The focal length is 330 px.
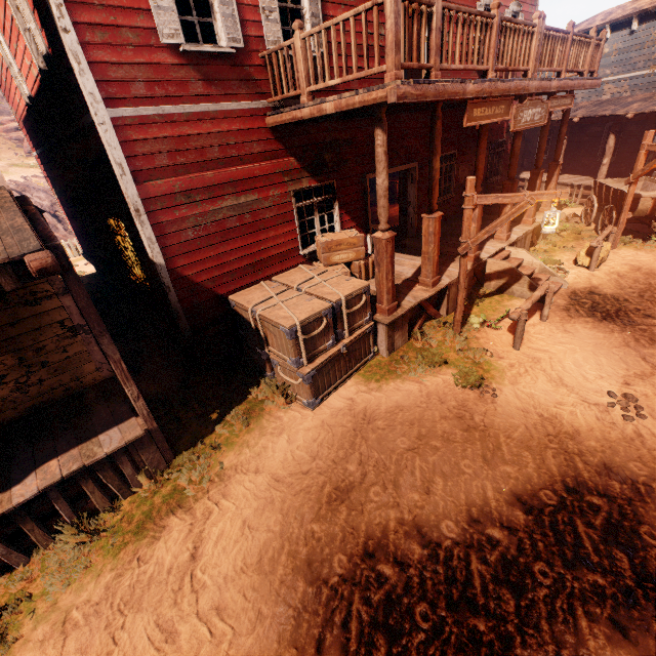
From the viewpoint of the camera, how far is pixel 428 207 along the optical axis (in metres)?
6.96

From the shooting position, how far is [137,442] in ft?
15.8

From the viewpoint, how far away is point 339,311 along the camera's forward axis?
19.9 ft

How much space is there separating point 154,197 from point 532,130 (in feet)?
74.2

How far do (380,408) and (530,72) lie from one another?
25.8ft

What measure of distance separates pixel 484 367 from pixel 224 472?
5185 mm

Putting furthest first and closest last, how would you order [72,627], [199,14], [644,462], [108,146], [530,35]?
[199,14] > [530,35] > [108,146] > [644,462] > [72,627]

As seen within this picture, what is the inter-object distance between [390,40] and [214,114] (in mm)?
3325

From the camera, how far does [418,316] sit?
800cm

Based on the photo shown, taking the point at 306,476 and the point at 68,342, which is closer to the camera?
the point at 306,476

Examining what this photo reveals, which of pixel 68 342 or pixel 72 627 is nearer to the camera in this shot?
pixel 72 627

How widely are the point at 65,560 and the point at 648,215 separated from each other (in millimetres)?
16301

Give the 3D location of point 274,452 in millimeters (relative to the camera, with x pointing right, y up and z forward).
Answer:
(-884, -2047, 5391)

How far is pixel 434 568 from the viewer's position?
3.74 meters

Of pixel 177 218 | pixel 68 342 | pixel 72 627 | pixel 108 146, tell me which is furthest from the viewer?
pixel 177 218

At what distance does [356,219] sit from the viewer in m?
9.28

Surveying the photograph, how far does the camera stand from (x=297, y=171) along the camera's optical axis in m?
7.54

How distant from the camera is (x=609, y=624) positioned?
3176 millimetres

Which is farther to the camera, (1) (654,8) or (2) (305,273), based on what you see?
(1) (654,8)

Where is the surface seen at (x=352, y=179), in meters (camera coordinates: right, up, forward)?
(0.64, 3.94, 8.72)

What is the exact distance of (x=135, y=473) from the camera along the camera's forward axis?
4.92 meters

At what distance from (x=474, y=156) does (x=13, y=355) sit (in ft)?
47.8

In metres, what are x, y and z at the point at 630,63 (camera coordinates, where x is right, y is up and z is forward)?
(13.02, 11.39, 14.10)
